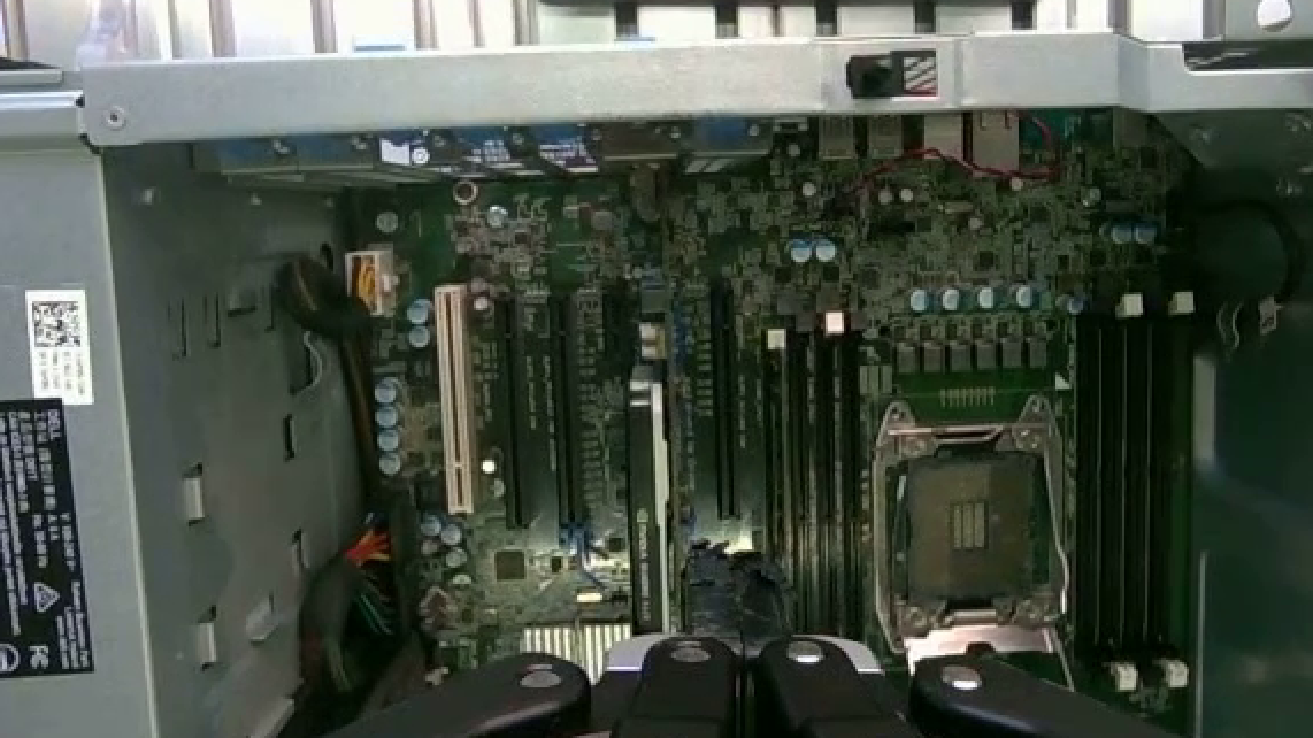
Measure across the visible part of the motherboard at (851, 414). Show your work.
Actual span ≈ 32.2 cm
Edge pixels: (376, 408), (1187, 419)
Span in pixels = sqrt((1187 - 376)^2 + (419 - 408)^2) = 811 px
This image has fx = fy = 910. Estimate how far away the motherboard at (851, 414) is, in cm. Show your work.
Distance from the camera = focal length * actual span / span in pixels = 910 * 32.2 / 811 = 36.1 cm
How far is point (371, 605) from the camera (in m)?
0.32
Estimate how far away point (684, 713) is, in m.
0.09
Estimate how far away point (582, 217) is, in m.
0.35
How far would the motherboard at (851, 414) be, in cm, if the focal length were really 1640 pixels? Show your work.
Distance from the camera = focal length * actual span / span in pixels = 1640 * 32.2 / 811 = 65.1 cm
